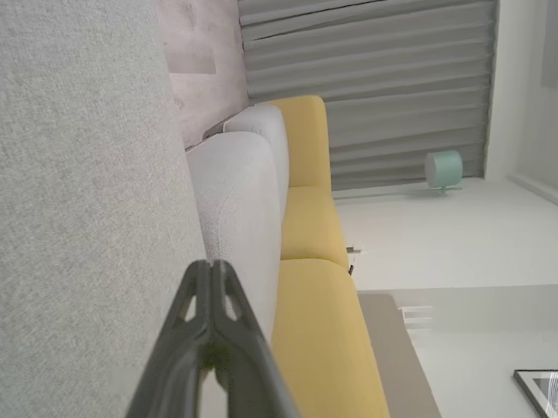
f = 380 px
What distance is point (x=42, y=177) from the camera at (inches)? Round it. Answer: 6 inches
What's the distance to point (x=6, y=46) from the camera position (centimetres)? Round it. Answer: 14 centimetres
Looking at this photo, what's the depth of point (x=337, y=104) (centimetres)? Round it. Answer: 363 centimetres
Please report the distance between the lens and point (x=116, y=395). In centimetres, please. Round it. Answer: 18 centimetres
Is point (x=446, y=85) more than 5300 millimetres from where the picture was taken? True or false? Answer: false
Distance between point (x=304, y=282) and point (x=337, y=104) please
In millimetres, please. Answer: 2416 millimetres
